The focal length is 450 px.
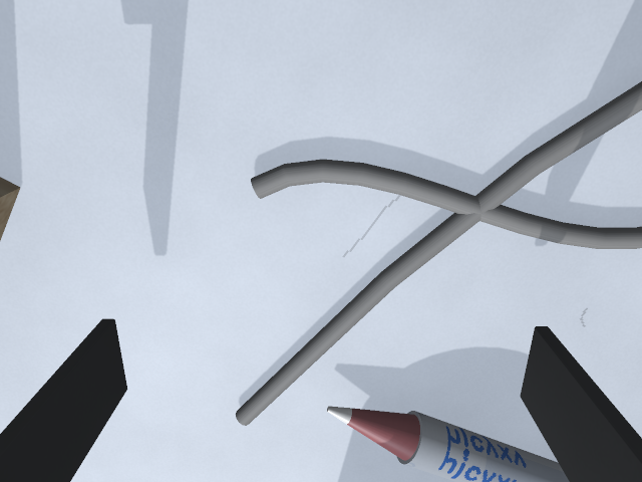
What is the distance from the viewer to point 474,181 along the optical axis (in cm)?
12.0

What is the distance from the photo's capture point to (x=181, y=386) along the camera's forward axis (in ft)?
0.481

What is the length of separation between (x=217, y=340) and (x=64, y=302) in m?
0.046

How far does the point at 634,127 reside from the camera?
0.114 m

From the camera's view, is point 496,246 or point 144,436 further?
point 144,436

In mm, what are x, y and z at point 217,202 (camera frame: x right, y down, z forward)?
(-28, -10, 121)

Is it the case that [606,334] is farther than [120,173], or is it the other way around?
[606,334]

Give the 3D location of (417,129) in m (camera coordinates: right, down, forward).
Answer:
(0.025, -0.028, 0.114)

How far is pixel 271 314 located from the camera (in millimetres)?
136

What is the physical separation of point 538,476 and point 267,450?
9.1 cm

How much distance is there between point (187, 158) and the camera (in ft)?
0.381

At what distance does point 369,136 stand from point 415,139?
12 mm

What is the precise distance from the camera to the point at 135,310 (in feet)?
0.442

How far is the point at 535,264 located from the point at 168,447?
13.6 cm

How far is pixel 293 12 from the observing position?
0.338ft

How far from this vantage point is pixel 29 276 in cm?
13.0
